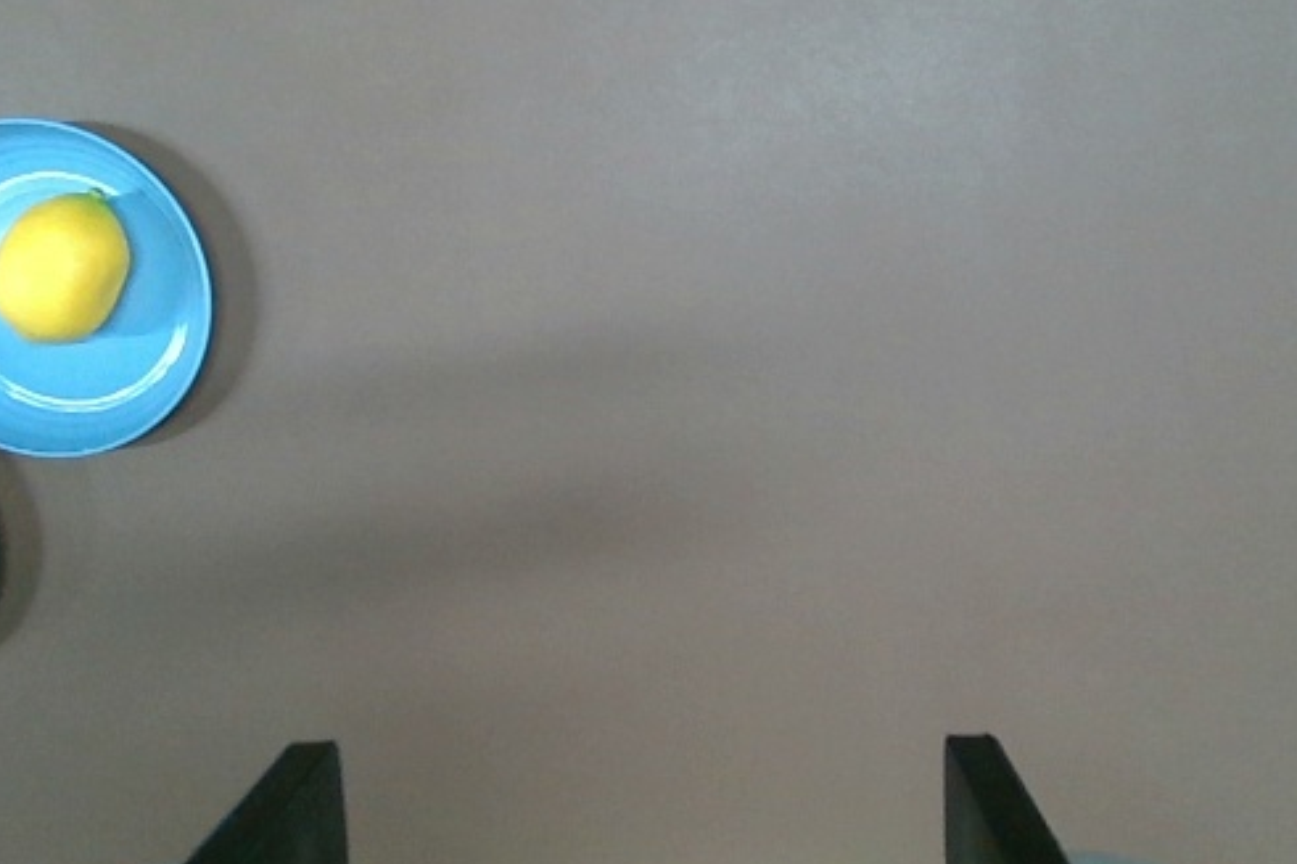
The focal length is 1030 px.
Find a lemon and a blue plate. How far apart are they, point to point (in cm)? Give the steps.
Lemon: pixel (64, 257), depth ≈ 55.2 cm
Blue plate: pixel (88, 395), depth ≈ 61.7 cm
Gap across the image ≈ 8.0 cm
Depth gap = 61.7 − 55.2 = 6.5 cm
Straight-line distance = √(gap across the image² + depth gap²) = √(8.0² + 6.5²) = 10.3 cm
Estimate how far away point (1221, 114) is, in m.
0.61
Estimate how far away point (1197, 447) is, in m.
0.65
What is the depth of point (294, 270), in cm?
61.6
